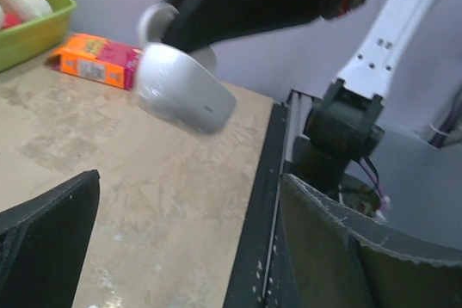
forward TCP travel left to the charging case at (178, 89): 1.5 cm
